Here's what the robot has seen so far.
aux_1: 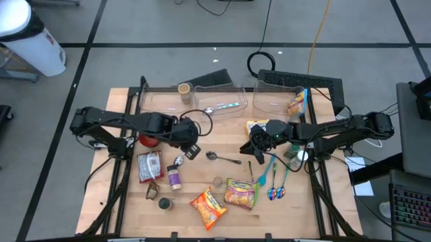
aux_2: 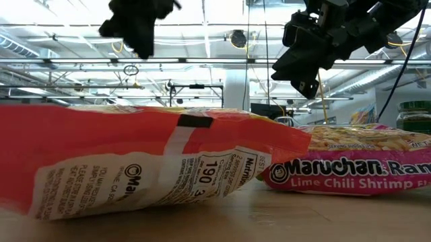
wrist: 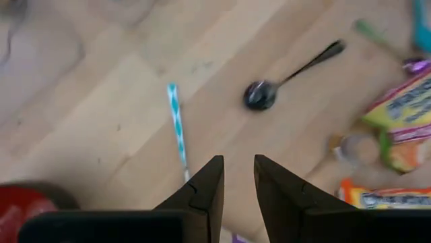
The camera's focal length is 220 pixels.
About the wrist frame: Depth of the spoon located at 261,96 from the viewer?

Roughly 27.4 cm.

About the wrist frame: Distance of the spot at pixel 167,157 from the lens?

Roughly 28.3 cm.

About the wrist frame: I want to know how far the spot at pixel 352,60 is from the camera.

Roughly 30.7 cm.

